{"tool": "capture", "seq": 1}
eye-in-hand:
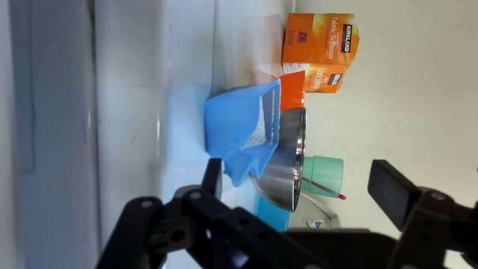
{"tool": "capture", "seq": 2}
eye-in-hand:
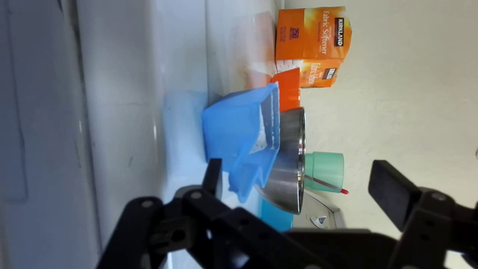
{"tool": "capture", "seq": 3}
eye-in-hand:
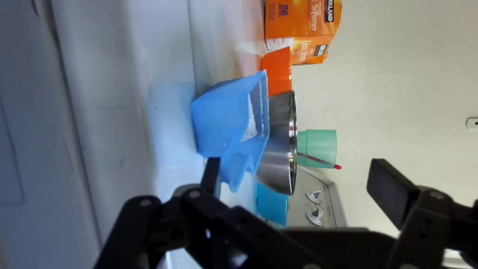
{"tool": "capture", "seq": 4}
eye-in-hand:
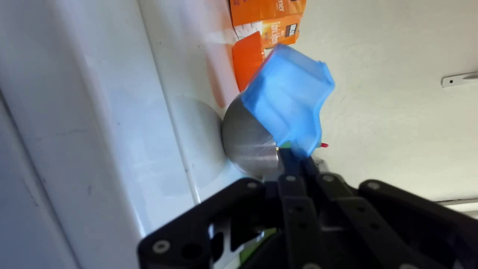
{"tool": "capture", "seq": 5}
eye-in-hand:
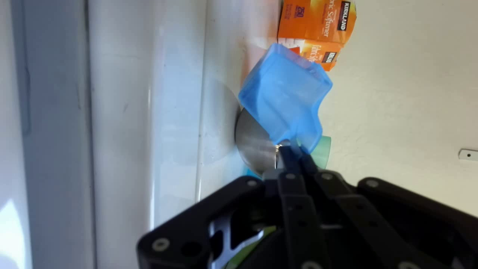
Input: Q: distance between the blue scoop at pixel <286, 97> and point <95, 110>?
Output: About 11.0 centimeters
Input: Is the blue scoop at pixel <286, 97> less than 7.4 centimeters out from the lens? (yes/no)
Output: No
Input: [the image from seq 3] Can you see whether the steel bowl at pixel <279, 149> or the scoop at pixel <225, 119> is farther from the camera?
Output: The steel bowl
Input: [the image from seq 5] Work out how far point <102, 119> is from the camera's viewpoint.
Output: About 15.8 centimeters
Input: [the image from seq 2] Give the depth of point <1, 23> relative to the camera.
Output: About 13.5 centimeters
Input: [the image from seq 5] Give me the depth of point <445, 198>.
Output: About 80.2 centimeters
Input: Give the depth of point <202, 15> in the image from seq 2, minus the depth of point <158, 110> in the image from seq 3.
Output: 3.7 centimeters
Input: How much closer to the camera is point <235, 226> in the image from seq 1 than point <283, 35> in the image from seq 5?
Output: 43.8 centimeters
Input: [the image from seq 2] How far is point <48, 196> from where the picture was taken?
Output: About 14.8 centimeters
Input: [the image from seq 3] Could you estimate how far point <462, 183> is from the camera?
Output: About 79.2 centimeters
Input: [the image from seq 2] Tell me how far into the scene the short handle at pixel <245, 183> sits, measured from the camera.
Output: About 17.7 centimeters
